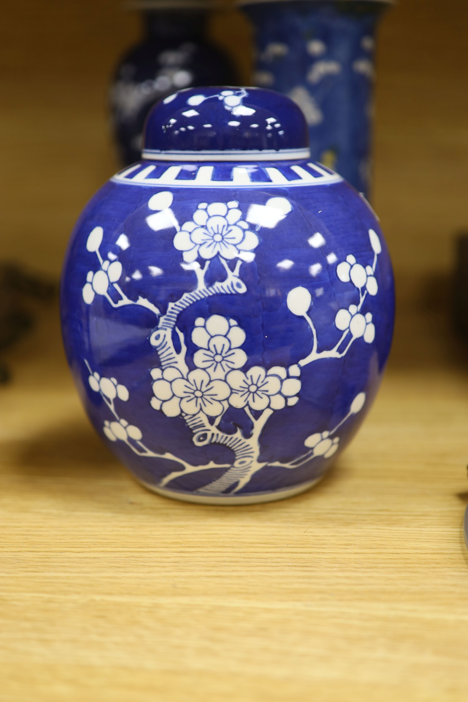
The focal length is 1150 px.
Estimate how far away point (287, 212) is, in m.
0.549
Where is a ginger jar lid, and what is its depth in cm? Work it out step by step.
Location: (226, 126)
Edges: (144, 128), (306, 126)
Apparent span = √((306 − 144)² + (128 − 126)²) = 162 px
True span ≈ 7.9 cm
Depth = focal length × true span ÷ apparent span = 1150 × 7.9 ÷ 162 = 56.1 cm
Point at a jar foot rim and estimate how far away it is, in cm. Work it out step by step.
Location: (230, 497)
Edges: (143, 486), (318, 481)
Apparent span = √((318 − 143)² + (486 − 481)²) = 175 px
True span ≈ 9.2 cm
Depth = focal length × true span ÷ apparent span = 1150 × 9.2 ÷ 175 = 60.5 cm
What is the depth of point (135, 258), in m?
0.546
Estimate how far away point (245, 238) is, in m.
0.538
